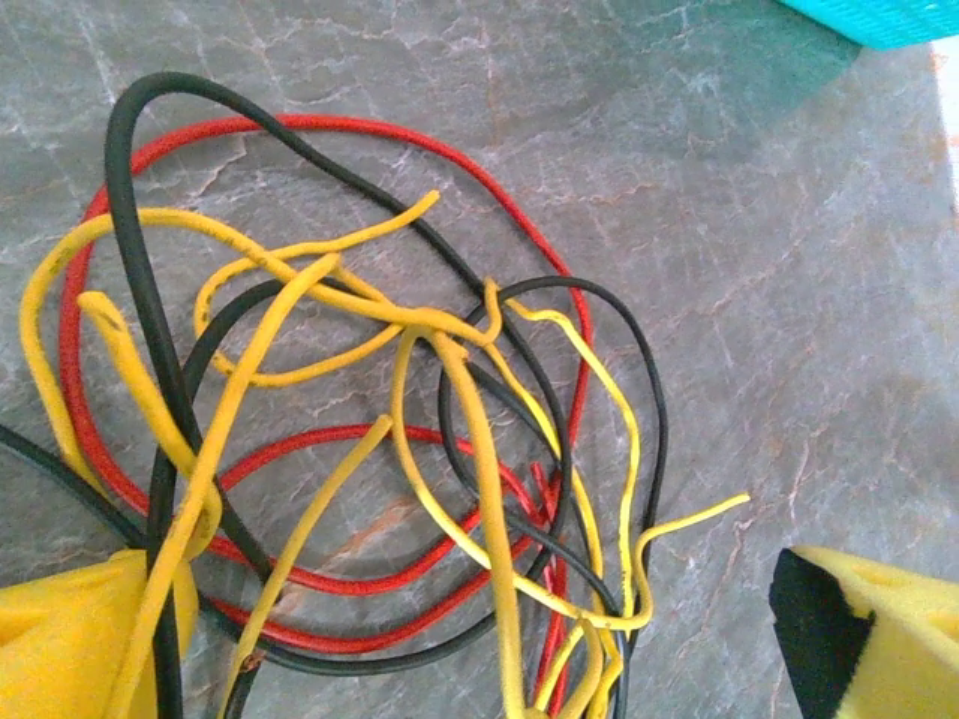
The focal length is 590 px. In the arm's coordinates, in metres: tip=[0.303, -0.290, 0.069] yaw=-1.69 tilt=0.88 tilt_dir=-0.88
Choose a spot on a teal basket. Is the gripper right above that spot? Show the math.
Teal basket: pixel (877, 23)
Where the gripper would land: (328, 538)
Offset right in the image ~ 0.305 m
Offset up in the image ~ 0.254 m
Image right, in the arm's axes = (cos(yaw), sin(yaw)) = (cos(-1.69), sin(-1.69)) = (-0.119, -0.993)
Image up, in the arm's axes = (-sin(yaw), cos(yaw)) = (0.993, -0.119)
Move = offset right * image right + offset up * image up = 0.305 * (-0.119, -0.993) + 0.254 * (0.993, -0.119) = (0.216, -0.333) m
Target = tip + move = (0.303, -0.290) + (0.216, -0.333) = (0.519, -0.623) m
Length of the move = sqrt(0.216**2 + (-0.333)**2) = 0.397 m
Lined up (within 0.02 m)? 0.397 >= 0.02, so no
